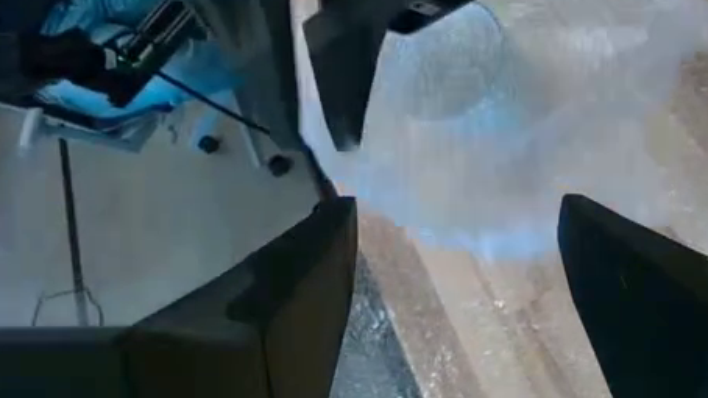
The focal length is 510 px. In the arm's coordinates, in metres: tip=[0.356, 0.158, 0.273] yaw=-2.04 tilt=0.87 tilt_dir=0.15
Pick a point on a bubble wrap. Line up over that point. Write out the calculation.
Bubble wrap: pixel (541, 99)
Spot straight below the gripper: (675, 272)
Offset right in the picture ≈ -0.077 m
Offset up in the picture ≈ 0.134 m
Picture right, in the arm's axes = (cos(yaw), sin(yaw)) = (cos(-2.04), sin(-2.04)) = (-0.452, -0.892)
Picture up, in the arm's axes = (-sin(yaw), cos(yaw)) = (0.892, -0.452)
Move = offset right · picture right + offset up · picture up = -0.077 · (-0.452, -0.892) + 0.134 · (0.892, -0.452) = (0.154, 0.008) m
New position = tip + move = (0.356, 0.158) + (0.154, 0.008) = (0.510, 0.166) m
Distance to move = √(0.154² + 0.008²) = 0.154 m
Already lined up (within 0.02 m)? 0.154 ≥ 0.02, so no
